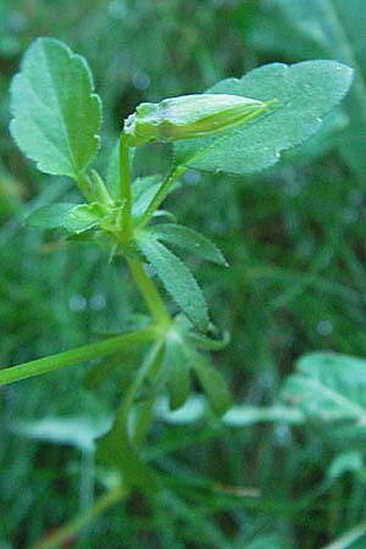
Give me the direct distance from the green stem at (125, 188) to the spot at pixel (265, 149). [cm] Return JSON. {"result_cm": 1.6}
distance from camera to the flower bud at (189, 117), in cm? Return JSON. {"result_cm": 12.8}
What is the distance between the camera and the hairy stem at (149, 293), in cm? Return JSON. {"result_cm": 15.7}
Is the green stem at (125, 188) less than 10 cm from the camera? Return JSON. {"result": false}
